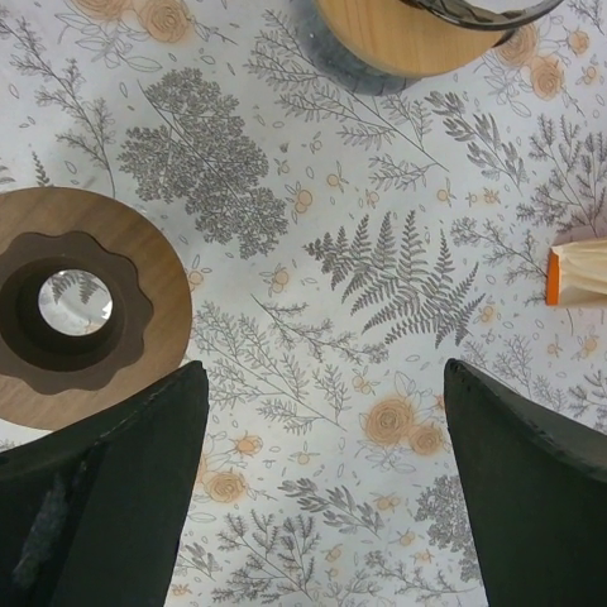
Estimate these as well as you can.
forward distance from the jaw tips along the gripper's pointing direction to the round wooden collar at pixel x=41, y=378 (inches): 1.0
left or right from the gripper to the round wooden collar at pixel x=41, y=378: left
